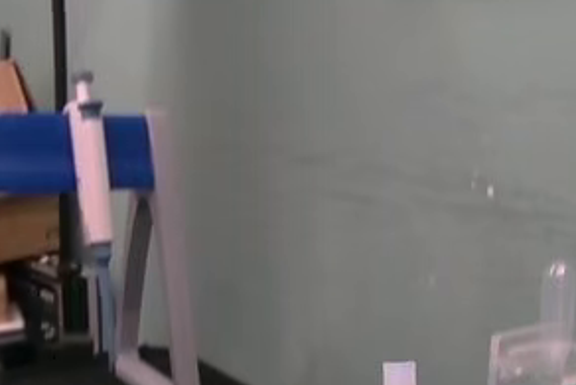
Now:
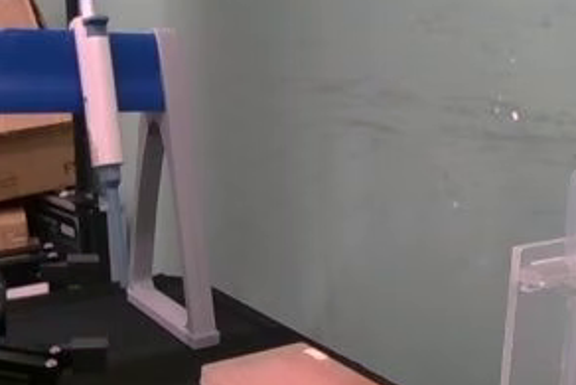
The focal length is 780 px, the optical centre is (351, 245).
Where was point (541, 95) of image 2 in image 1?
[515, 172]
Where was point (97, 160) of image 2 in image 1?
[88, 238]
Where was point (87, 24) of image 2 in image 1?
[82, 109]
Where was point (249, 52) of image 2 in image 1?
[232, 124]
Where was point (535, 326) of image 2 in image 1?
out of view
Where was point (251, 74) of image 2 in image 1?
[234, 145]
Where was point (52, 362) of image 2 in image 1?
out of view
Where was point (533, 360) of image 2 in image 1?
out of view
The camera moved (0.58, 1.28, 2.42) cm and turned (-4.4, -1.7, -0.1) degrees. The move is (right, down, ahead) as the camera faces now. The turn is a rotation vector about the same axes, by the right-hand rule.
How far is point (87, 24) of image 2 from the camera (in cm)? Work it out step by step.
Same point in image 1: (82, 109)
Lens distortion: small
Corrected for the turn = (82, 109) rotated by (4.4, 1.7, 0.1) degrees = (104, 48)
Shift in y = 48 - 24 = 24 px
Pixels from centre = 48 - 245 = -197 px
Depth = (focal length · move down - pixels from centre · move ahead) / shift = (780 · 1.28 - (-197) · 2.42) / 24 = (998.4 - (-476.74)) / 24 = 1475.14 / 24 = 61.5 cm
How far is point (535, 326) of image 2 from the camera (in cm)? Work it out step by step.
Same point in image 1: out of view, so can't triangulate
Depth ≈ 31.4 cm
